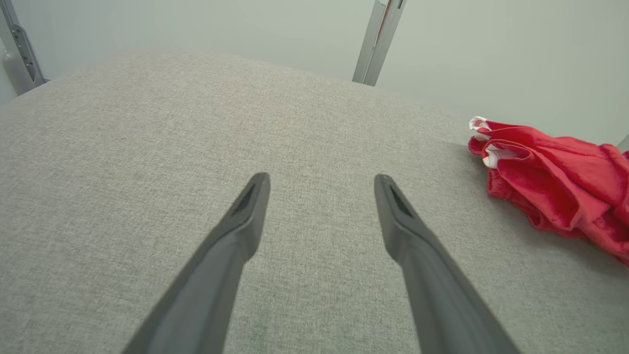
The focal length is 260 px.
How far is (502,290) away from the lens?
0.197m

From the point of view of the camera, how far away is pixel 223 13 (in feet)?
2.211

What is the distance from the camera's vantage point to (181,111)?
0.275m

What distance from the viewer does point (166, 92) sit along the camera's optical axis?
0.981 ft

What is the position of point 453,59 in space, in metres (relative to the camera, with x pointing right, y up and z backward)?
(0.399, 0.339, -0.731)

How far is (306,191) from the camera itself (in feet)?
0.737

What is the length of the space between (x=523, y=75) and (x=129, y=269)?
3.328 feet

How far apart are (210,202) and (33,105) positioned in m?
0.239

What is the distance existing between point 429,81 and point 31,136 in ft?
2.809

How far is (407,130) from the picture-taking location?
333mm

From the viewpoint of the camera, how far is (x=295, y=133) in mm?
279

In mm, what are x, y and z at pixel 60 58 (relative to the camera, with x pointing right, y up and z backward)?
(-788, 367, -757)

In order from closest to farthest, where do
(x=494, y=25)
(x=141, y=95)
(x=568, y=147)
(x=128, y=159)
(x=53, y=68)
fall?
(x=128, y=159)
(x=568, y=147)
(x=141, y=95)
(x=494, y=25)
(x=53, y=68)

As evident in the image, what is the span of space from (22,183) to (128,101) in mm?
127

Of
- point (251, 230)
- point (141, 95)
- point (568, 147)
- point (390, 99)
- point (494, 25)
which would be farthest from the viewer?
point (494, 25)

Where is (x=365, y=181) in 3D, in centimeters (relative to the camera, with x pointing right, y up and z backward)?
(4.9, -0.3, -24.7)

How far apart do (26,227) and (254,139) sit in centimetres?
17.7

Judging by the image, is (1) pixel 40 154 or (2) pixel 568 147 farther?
(2) pixel 568 147

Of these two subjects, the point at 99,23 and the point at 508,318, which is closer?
the point at 508,318

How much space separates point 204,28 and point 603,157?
33.05 inches

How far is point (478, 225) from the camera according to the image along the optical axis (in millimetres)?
235

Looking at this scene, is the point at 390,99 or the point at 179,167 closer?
the point at 179,167

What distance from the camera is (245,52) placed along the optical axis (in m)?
0.736
